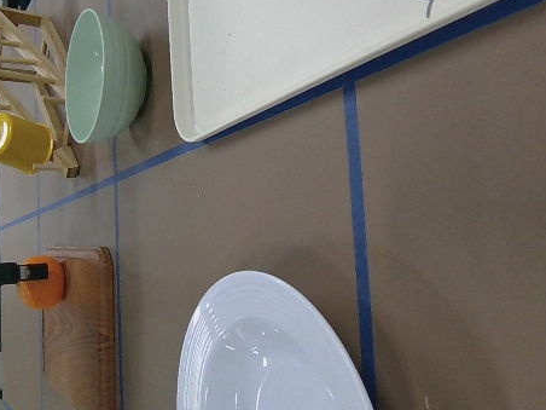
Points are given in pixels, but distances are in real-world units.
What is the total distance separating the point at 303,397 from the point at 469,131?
187 mm

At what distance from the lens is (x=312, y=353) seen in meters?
0.302

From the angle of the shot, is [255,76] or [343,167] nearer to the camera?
[343,167]

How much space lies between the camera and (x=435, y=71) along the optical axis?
0.273 m

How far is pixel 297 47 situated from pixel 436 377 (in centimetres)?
21.3

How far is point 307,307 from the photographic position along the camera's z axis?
29.6 centimetres

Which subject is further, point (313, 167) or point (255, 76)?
point (255, 76)

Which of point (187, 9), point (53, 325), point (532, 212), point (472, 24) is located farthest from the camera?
point (53, 325)

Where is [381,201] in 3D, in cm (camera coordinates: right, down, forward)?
(5.8, -0.2, 30.3)

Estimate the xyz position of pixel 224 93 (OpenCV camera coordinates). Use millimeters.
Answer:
(-38, -87, 435)

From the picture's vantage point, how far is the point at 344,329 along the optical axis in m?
0.326

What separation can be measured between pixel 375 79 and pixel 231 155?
0.514ft

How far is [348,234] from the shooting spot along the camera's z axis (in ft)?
1.062

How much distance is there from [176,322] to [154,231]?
0.098 metres

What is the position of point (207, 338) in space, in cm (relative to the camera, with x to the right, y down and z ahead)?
(-4.7, 9.5, 39.7)

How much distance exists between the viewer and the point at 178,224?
0.510 m

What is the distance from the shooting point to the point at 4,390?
48.76 inches

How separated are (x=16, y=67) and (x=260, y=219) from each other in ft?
2.493

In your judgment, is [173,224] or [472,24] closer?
[472,24]

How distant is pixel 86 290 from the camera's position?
27.20 inches

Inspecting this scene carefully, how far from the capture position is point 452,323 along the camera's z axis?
26.5 centimetres

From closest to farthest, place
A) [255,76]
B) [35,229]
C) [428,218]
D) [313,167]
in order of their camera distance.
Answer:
1. [428,218]
2. [313,167]
3. [255,76]
4. [35,229]

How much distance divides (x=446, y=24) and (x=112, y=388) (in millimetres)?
551
